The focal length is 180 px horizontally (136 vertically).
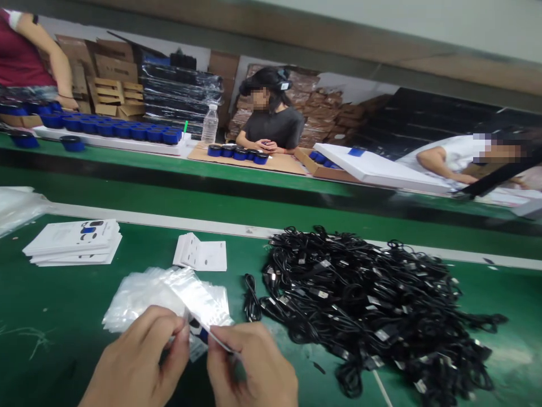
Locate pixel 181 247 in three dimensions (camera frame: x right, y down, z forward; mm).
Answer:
(-157, 104, 285)

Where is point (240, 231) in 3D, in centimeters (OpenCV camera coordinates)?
(-7.1, 8.6, 41.1)

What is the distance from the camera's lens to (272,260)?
347 mm

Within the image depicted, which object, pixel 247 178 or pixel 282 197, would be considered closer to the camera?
pixel 247 178

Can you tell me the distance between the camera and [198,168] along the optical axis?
61.4 centimetres

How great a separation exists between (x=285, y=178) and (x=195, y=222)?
0.48 metres

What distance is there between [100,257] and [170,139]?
60.3 cm

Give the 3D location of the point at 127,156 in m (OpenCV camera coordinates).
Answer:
(-0.540, -0.242, 0.561)

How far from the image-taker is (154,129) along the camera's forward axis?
2.018ft

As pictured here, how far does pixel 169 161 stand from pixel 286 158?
23.09 inches

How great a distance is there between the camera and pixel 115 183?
0.48 m

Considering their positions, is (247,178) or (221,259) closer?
(221,259)

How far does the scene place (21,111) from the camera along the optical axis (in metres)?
0.46

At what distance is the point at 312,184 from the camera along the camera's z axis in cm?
77.6

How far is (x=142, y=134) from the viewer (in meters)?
0.58

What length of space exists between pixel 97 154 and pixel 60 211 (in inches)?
15.39

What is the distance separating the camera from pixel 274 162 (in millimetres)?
869

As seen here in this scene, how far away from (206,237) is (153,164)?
43.4 cm

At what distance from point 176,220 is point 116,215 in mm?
135

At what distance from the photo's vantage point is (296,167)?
0.88m
